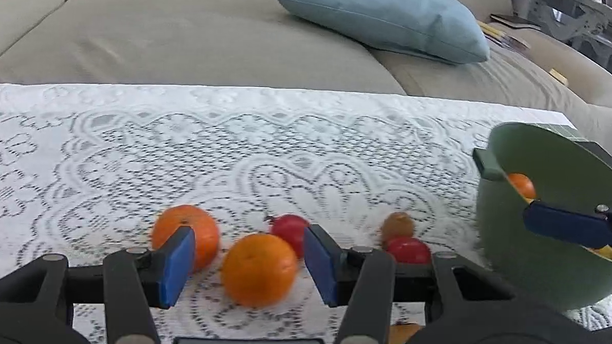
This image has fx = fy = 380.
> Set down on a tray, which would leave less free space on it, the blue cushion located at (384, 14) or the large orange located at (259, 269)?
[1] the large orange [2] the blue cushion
[2] the blue cushion
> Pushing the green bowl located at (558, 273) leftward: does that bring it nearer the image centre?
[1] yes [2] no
[1] yes
